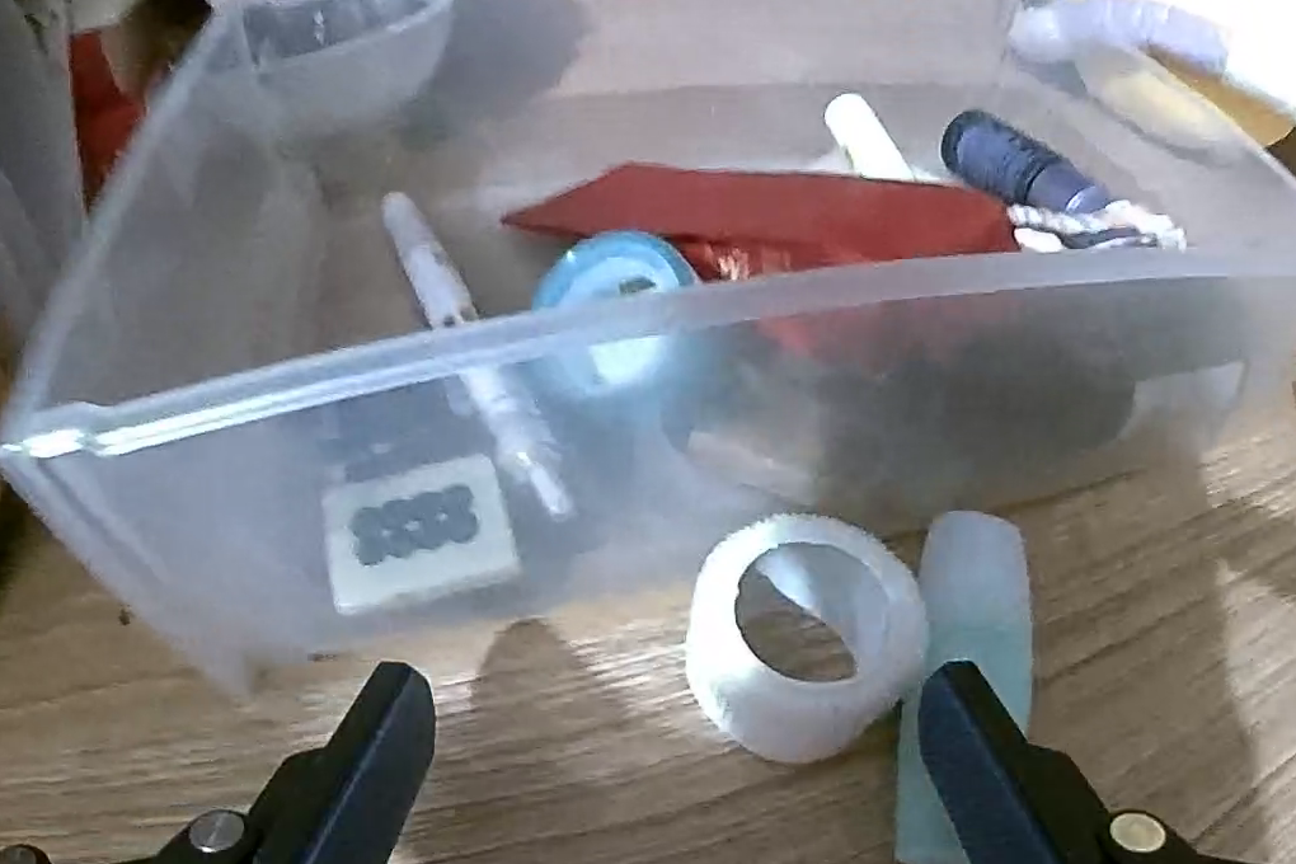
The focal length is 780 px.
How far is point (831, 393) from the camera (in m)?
0.111
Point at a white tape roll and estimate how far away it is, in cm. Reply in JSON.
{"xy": [822, 563], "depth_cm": 13.4}
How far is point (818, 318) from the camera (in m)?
0.094
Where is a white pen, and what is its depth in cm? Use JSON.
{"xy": [441, 294], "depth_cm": 16.8}
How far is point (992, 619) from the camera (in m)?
0.134
